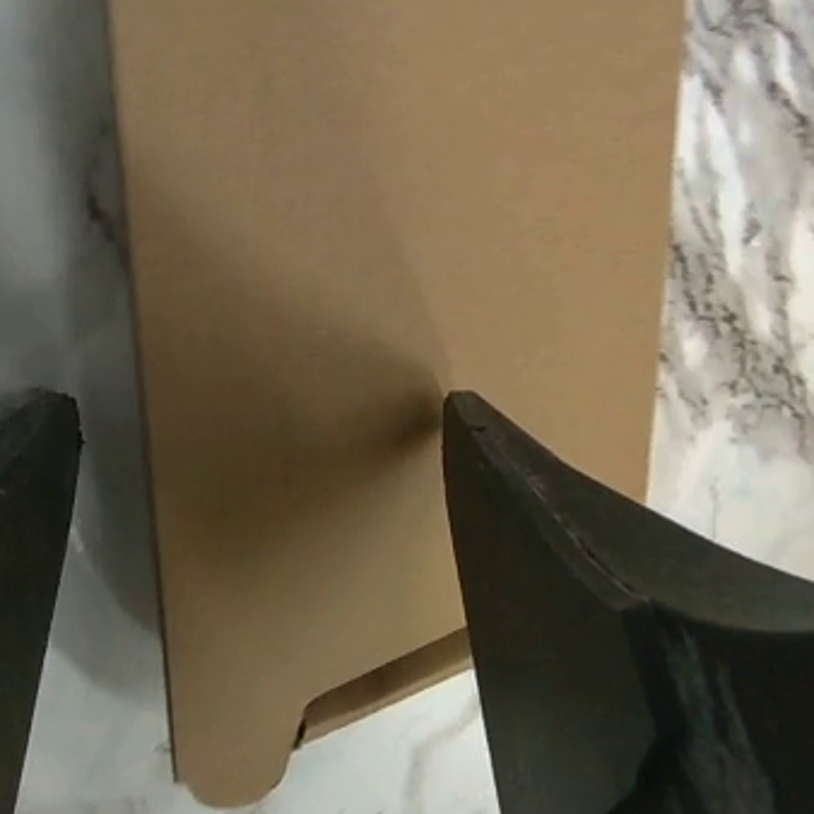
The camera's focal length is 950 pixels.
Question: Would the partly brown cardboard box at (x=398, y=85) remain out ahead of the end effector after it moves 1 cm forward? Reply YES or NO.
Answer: YES.

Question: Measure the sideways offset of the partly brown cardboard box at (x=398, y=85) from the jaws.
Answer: About 2.1 cm right.

